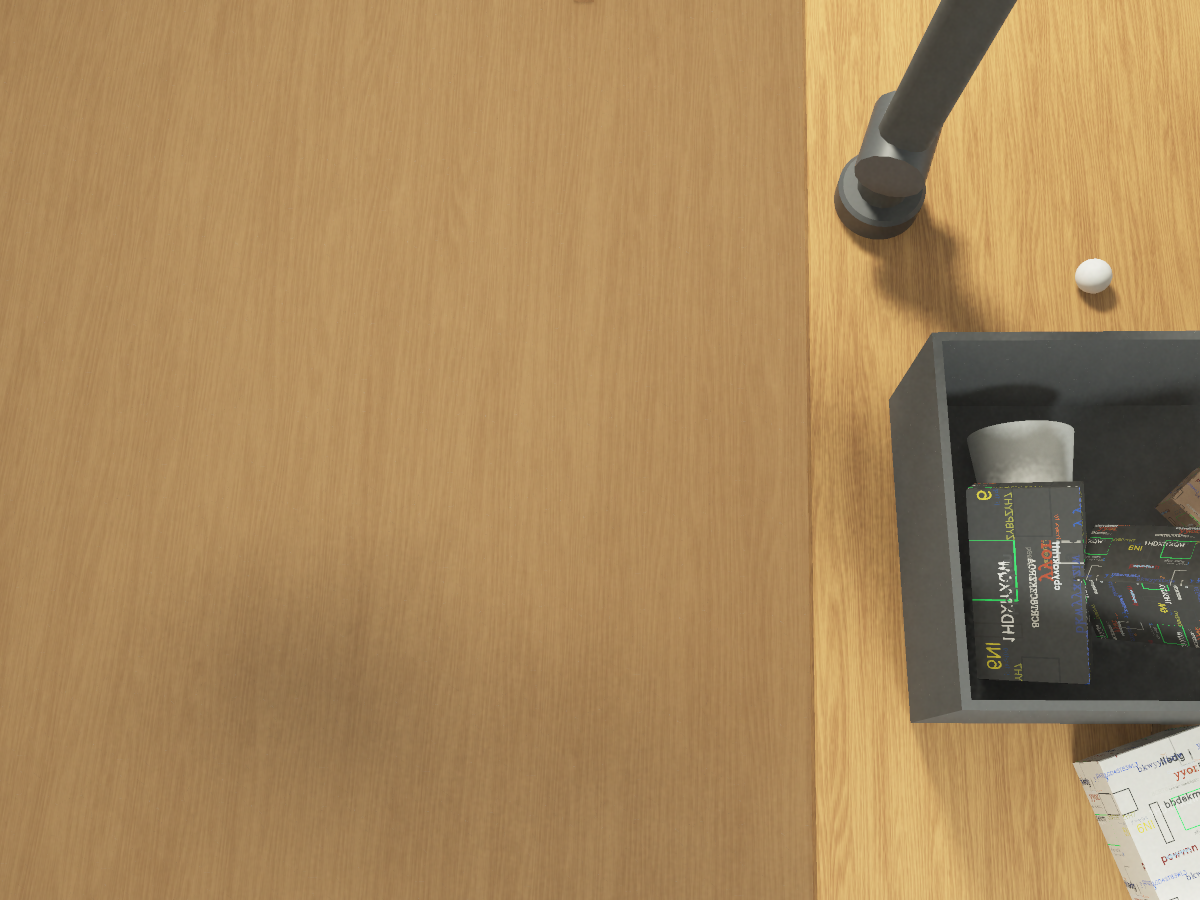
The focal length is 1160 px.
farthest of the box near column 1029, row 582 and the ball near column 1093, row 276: ball
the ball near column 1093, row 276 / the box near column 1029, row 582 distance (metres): 0.3
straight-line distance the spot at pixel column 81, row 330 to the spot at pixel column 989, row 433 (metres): 1.6
